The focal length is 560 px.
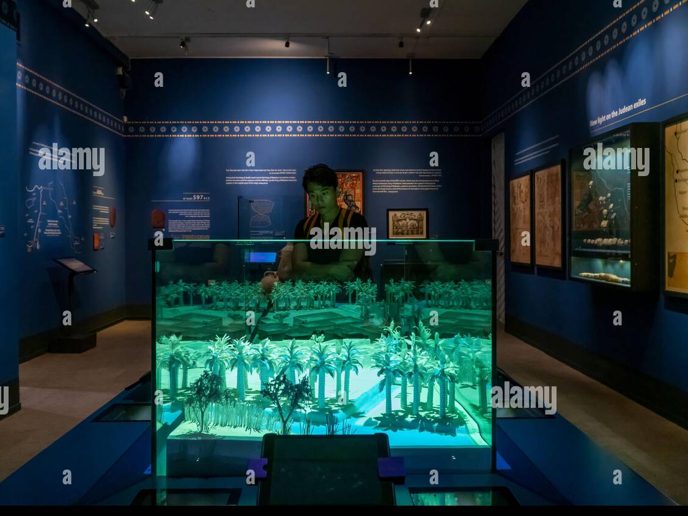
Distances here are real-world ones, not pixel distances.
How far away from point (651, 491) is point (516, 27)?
687 cm

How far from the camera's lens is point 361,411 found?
190 cm

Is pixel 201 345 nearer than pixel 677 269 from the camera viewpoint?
Yes

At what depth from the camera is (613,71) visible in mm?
4873

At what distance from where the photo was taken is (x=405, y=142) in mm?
9083

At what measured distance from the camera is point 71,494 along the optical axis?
6.34ft

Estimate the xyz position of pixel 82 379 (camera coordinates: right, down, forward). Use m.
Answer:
(-2.48, 1.15, 5.30)

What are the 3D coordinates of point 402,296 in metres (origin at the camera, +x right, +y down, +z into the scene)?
(0.20, 0.13, 1.90)

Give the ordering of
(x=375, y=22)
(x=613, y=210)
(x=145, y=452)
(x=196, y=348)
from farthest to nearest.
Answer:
(x=375, y=22) > (x=613, y=210) > (x=145, y=452) > (x=196, y=348)

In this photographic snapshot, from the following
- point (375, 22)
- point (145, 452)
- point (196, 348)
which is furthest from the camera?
point (375, 22)

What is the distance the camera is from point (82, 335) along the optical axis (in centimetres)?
673

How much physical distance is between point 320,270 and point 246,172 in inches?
293

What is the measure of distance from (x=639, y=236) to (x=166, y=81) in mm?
7558

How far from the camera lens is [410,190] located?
9132 millimetres

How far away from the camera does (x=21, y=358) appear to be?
6.02 metres

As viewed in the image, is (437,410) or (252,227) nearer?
(437,410)

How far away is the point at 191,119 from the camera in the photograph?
908cm

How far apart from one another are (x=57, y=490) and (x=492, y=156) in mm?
8301

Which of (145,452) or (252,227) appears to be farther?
(252,227)

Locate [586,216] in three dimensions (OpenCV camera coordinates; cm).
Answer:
(218, -38, 507)

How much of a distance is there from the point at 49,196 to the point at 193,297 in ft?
18.6

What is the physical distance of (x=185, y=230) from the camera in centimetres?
915

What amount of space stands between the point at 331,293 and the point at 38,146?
584 centimetres
